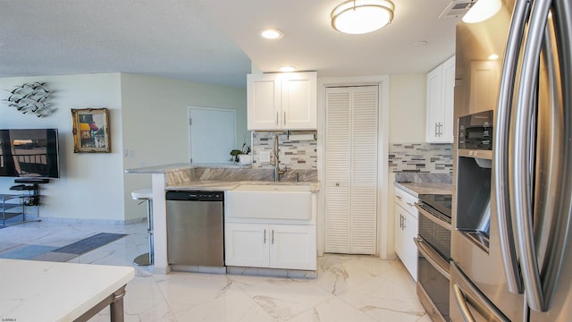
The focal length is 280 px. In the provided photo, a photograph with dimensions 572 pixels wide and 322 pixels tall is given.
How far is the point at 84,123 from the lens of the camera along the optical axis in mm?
4367

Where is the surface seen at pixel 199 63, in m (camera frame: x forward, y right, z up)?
(3.81, -1.18, 1.34)

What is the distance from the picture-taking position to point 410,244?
8.29ft

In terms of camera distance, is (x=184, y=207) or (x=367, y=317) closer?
(x=367, y=317)

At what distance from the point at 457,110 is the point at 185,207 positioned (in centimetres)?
242

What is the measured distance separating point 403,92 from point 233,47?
6.49 ft

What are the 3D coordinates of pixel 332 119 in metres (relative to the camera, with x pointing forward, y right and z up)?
(3.18, 0.54, 0.48)

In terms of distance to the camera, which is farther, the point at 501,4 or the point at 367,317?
the point at 367,317

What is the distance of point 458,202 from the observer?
1.00 m

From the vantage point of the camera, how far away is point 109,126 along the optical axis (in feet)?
14.1

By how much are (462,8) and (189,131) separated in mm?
4429

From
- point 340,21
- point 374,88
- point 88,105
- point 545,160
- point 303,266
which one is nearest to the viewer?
point 545,160

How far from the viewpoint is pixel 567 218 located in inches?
21.8

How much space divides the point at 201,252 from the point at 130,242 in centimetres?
156

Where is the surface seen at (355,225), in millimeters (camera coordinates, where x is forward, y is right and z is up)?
(3223, 804, -752)

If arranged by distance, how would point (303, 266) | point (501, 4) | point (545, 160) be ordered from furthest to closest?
1. point (303, 266)
2. point (501, 4)
3. point (545, 160)

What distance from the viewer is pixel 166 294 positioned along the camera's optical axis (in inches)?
94.4

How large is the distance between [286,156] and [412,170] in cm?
141

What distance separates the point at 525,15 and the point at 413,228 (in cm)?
215

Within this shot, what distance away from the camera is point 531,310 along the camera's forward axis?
25.6 inches

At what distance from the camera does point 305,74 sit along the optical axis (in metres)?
2.84

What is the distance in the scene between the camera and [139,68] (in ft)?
13.3
